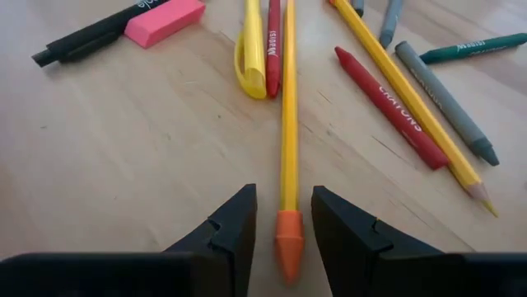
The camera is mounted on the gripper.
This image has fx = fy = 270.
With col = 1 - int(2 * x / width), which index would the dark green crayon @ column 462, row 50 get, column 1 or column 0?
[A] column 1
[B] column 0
[B] column 0
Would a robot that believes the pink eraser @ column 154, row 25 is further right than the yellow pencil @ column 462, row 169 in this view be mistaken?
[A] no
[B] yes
[B] yes
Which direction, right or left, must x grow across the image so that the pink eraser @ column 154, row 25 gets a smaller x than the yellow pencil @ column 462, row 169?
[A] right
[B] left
[A] right
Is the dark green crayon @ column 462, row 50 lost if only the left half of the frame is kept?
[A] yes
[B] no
[A] yes
